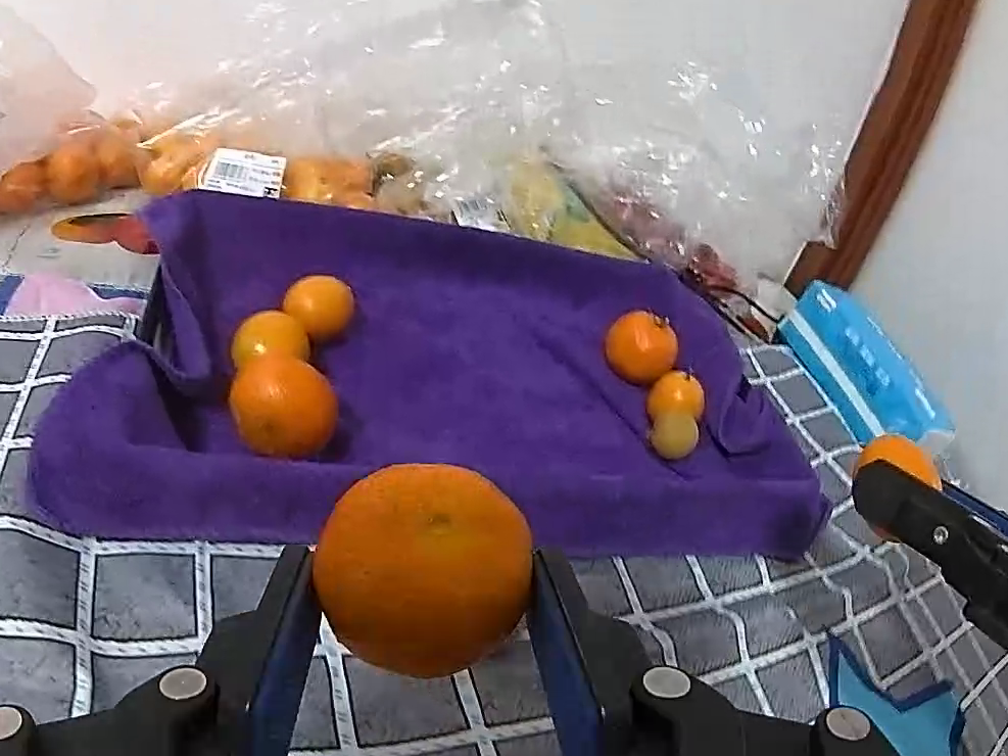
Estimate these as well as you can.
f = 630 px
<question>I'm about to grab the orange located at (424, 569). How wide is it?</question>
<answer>around 3.9 cm</answer>
